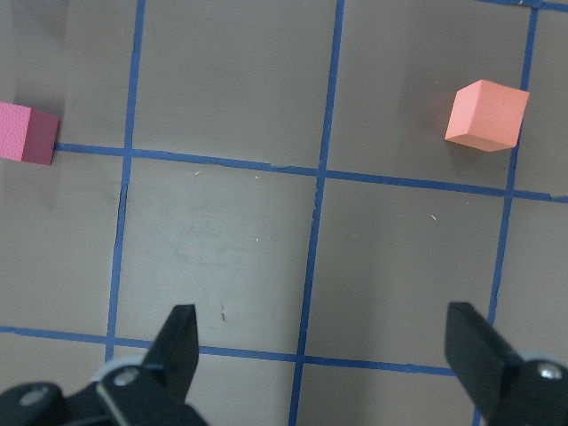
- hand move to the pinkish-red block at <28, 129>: left by 304 millimeters, up by 67 millimeters, forward by 304 millimeters
